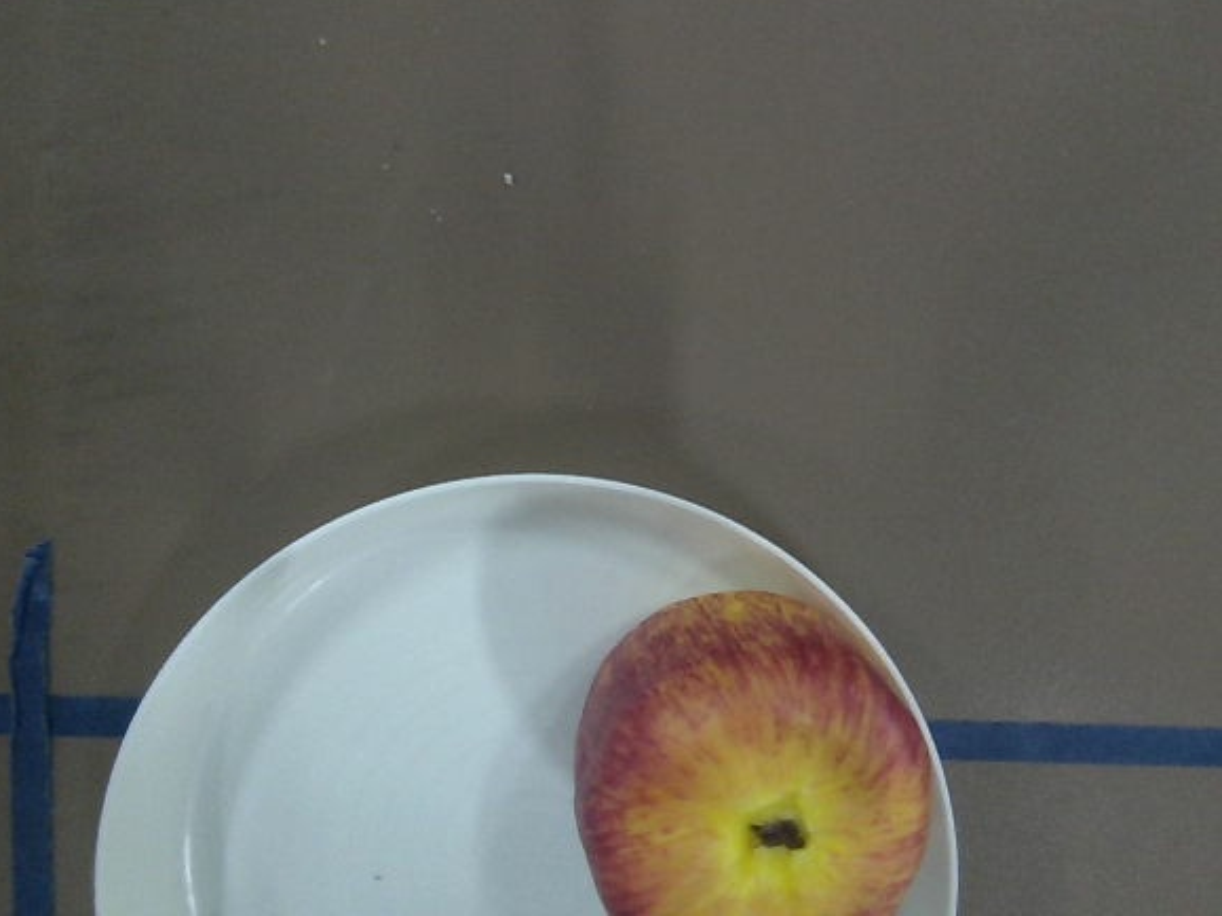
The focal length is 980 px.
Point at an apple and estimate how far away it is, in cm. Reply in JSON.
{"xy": [756, 767], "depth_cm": 17.0}
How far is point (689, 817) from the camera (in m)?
0.171
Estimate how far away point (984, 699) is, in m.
0.233
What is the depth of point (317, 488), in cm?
22.4
